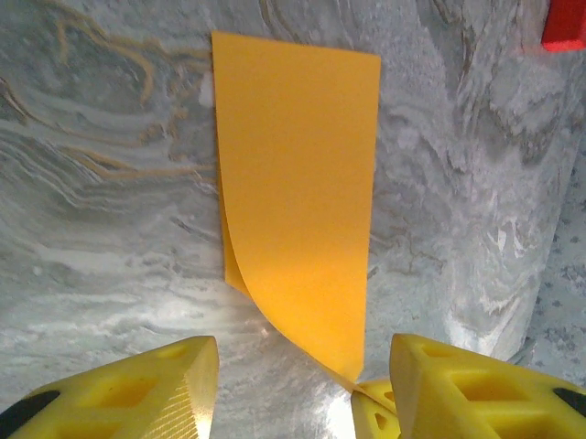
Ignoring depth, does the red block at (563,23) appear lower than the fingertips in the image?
No.

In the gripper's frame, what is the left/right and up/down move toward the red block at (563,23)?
9.3 inches to the right, then 3.7 inches up.

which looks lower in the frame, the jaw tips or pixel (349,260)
The jaw tips.

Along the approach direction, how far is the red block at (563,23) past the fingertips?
11.9 inches.

